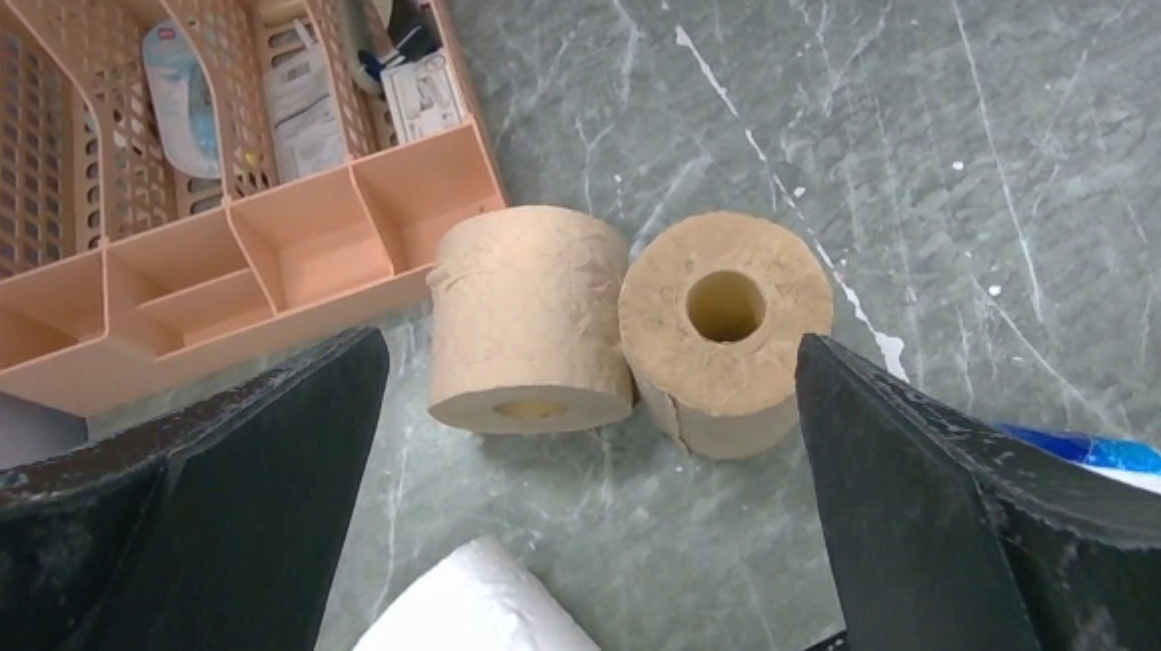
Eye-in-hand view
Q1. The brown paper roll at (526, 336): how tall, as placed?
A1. 10.7 centimetres

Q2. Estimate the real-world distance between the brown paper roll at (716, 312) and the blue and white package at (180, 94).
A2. 45.2 centimetres

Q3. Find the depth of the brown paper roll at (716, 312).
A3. 43.7 centimetres

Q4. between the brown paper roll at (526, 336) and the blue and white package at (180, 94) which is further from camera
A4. the blue and white package

